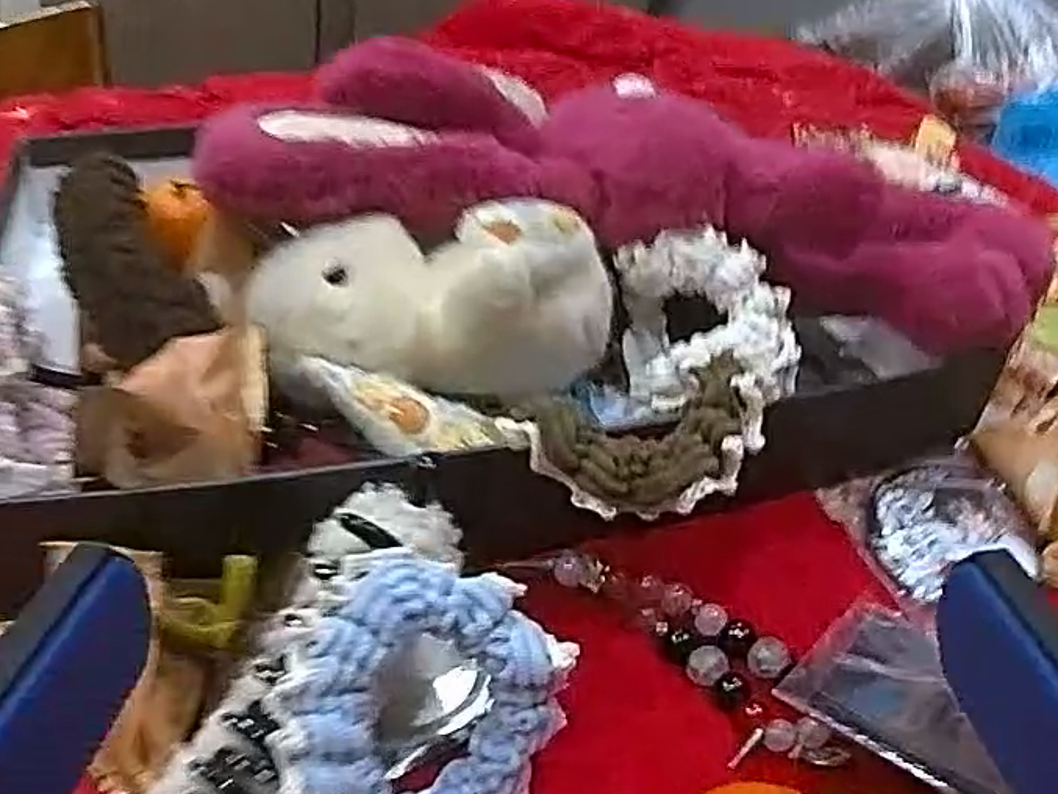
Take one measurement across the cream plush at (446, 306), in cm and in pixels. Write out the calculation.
Actual span ≈ 10.5 cm
Edges: (243, 306), (611, 306)
Span in the image = 611 - 243 = 368 px
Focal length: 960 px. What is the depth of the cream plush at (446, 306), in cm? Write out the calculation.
Depth = focal length · actual span / span in the image = 960 · 10.5 / 368 = 27.4 cm
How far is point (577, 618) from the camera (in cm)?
22.9
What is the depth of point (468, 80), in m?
0.306
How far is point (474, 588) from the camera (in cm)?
18.0
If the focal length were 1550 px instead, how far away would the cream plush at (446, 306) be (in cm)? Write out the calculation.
Depth = focal length · actual span / span in the image = 1550 · 10.5 / 368 = 44.2 cm
